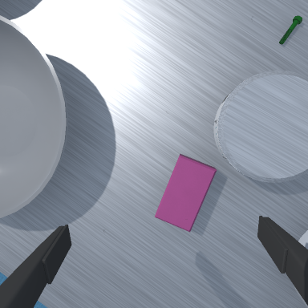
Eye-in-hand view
(1) Depth-wise, which is further back, the bowl at (3, 116) or the bolt at (291, 28)?
Solution: bowl
(2) How much distance separates the camera from the spot at pixel (155, 1)? [centimeters] Digits only.
Solution: 20.7
(3) how far away is the block at (185, 192) from the bowl at (3, 116)
[centimeters] Digits only.
Solution: 19.2
(4) Give the depth of the block at (185, 192) relative to the camera. [centimeters] Digits only.
Solution: 19.7
(5) Who's farther from the camera here, the spot at pixel (262, 82) or the spot at pixel (221, 16)?
Solution: spot at pixel (221, 16)
(6) Distance of the spot at pixel (131, 203) from the lens? [centimeters] Digits only.
Solution: 22.5
(7) Find the distance between the spot at pixel (159, 199) and the camera. [centimeters] Digits only.
Solution: 22.1
(8) Estimate the distance from the camera to the spot at pixel (167, 291). [centimeters] Digits only.
Solution: 22.7
